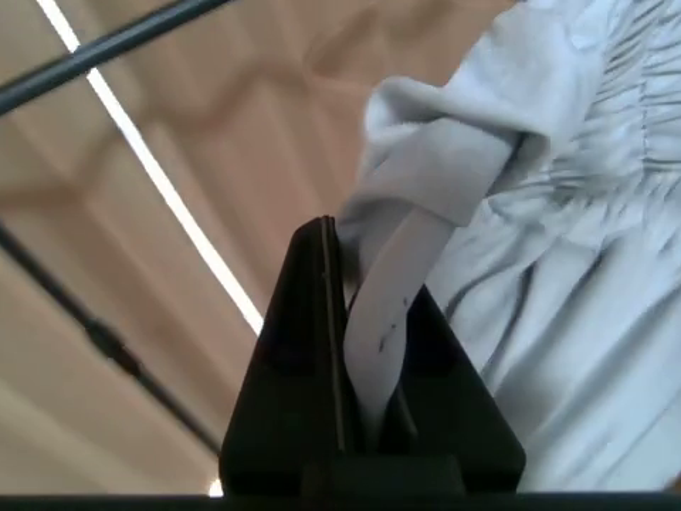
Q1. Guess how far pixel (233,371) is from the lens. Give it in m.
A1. 0.985 m

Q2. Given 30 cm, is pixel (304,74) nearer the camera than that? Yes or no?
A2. no

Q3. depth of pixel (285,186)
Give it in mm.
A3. 758 mm

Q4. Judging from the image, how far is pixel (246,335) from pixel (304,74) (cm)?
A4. 49.1 cm

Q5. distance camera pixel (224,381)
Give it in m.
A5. 1.011 m

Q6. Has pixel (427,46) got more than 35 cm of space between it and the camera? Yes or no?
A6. yes

